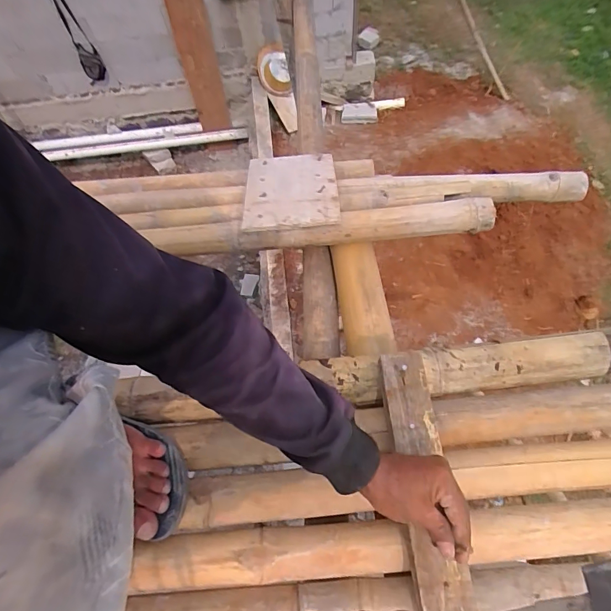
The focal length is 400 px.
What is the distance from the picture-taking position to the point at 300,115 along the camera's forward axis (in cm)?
96.6

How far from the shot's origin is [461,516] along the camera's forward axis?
38.6cm

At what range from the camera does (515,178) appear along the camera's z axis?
0.789 metres

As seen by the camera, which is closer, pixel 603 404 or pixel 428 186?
pixel 603 404

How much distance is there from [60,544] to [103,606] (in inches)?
1.41

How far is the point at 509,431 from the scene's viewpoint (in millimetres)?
531

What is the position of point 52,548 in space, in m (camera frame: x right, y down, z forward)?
(-0.094, 0.090, 0.151)

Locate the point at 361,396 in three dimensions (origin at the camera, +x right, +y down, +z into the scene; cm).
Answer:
(7.8, 12.8, 56.2)

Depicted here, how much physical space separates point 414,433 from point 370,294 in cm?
26.6

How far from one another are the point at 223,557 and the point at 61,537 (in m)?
0.390

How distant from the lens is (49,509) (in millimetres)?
155

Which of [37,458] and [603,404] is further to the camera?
[603,404]

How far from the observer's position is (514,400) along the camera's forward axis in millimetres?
553

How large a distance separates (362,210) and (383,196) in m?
0.051

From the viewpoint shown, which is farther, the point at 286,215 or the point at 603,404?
the point at 286,215

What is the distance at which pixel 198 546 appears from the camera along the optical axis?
1.613ft

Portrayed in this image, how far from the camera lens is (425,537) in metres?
0.448

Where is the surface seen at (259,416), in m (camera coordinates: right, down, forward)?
(-0.043, 0.103, 0.375)

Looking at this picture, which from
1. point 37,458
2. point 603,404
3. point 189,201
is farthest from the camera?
point 189,201

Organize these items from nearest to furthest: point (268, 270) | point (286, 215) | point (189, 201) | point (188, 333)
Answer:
point (188, 333) < point (286, 215) < point (189, 201) < point (268, 270)

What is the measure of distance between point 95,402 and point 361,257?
570mm

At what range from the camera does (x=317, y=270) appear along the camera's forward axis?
775mm
